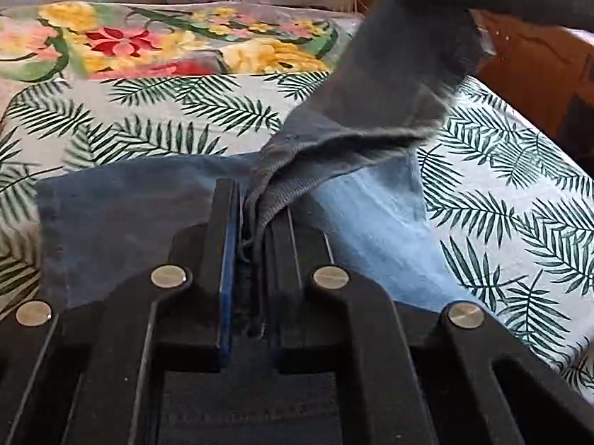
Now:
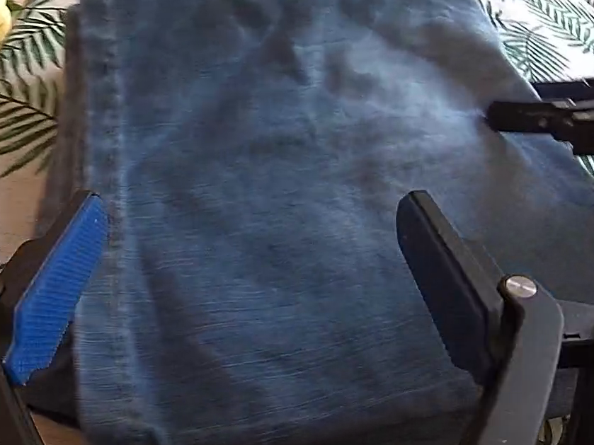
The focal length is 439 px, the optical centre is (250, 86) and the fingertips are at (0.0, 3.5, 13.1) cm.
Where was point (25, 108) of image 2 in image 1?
[9, 257]
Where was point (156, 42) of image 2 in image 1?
[109, 228]
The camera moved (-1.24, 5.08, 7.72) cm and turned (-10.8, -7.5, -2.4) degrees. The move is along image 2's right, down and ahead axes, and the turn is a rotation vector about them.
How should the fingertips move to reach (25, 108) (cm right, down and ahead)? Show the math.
Match in image 1: (9, 257)
Lens distortion: too large to triangulate
Depth by eye ≈ 22.6 cm
Right of the camera ≈ -12.8 cm
Down from the camera ≈ 1.3 cm
Offset = (right, down, depth) − fingertips = (-12.8, 1.3, 22.6) − (0.0, 3.5, 13.1) = (-12.8, -2.2, 9.5) cm
Would the fingertips close on that exact spot? no
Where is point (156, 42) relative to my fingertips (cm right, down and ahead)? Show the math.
Match in image 1: (109, 228)
Lens distortion: too large to triangulate
Depth by eye ≈ 22.0 cm
Right of the camera = (x − centre x) × depth ÷ focal length = (156 − 250) × 22.0 ÷ 439 = -4.7 cm
Down from the camera = (y − centre y) × depth ÷ focal length = (42 − 86) × 22.0 ÷ 439 = -2.2 cm
Offset = (right, down, depth) − fingertips = (-4.7, -2.2, 22.0) − (0.0, 3.5, 13.1) = (-4.7, -5.7, 8.9) cm
Would the fingertips close on that exact spot? no
